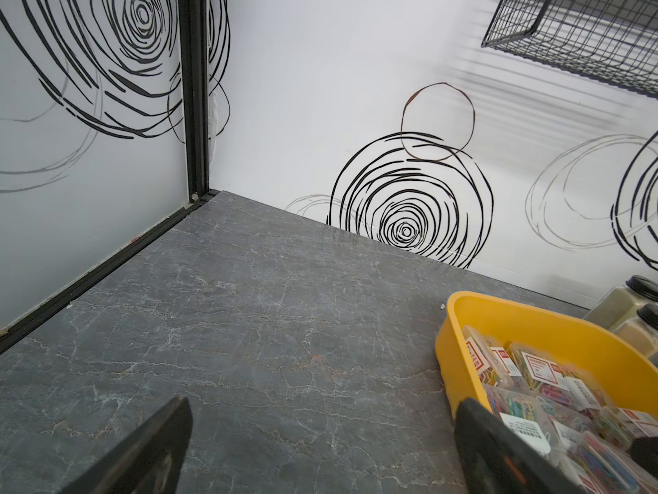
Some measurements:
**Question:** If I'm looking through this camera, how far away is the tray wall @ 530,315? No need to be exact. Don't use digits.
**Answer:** thirty-five centimetres

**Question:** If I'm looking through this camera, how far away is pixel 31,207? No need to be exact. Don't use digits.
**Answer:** twenty-nine centimetres

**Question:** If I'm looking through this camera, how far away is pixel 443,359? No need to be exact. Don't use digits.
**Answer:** thirty-one centimetres

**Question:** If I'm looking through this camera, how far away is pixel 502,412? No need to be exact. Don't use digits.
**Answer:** twenty-five centimetres

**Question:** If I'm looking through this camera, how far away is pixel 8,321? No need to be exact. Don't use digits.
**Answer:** twenty-nine centimetres

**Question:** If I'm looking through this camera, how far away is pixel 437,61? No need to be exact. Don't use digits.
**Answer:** forty-four centimetres

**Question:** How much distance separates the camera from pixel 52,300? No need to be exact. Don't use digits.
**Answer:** thirty-three centimetres

